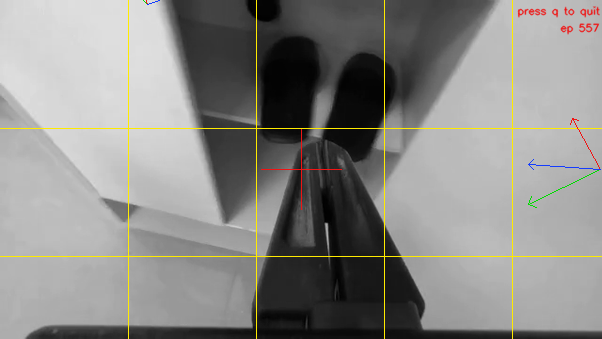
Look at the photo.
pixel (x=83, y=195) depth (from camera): 795 millimetres.
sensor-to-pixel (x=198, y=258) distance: 699 millimetres.
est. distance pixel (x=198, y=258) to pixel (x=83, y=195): 374 millimetres.
